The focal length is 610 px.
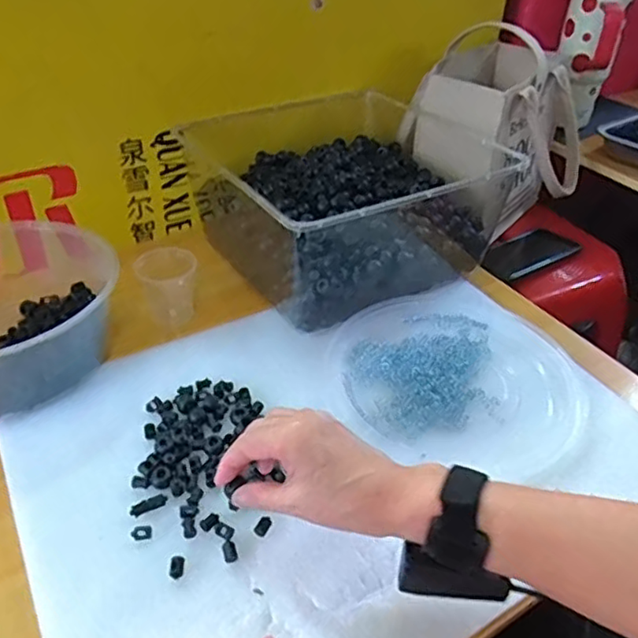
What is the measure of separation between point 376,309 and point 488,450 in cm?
22.0

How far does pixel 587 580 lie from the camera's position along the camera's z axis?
0.349 meters

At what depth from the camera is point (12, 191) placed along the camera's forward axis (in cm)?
70.3

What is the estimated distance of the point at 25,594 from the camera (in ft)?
1.436

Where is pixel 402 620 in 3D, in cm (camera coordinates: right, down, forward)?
(6.0, 21.6, 43.6)

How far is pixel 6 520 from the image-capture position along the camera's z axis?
0.483 m

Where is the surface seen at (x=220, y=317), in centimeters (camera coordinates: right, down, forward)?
(-13.5, -0.2, 83.7)

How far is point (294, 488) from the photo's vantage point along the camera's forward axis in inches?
16.27

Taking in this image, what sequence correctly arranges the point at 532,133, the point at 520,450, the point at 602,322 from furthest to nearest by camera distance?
the point at 602,322
the point at 532,133
the point at 520,450

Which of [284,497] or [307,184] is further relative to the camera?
[307,184]

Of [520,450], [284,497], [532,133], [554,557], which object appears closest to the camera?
[554,557]

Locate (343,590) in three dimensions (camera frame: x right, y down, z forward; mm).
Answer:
(18, 202, 454)

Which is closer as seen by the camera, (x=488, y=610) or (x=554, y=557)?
(x=554, y=557)

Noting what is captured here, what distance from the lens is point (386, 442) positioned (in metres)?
0.547

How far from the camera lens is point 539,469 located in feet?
1.783

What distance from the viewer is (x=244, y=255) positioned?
72.5cm

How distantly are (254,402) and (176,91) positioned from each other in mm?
489

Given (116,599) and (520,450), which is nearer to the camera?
(116,599)

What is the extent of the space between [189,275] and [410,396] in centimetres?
28.3

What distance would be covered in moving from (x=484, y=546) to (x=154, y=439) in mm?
300

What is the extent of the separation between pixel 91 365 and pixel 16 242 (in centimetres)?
22.0

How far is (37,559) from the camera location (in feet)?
1.489

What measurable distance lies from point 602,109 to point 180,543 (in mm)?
977
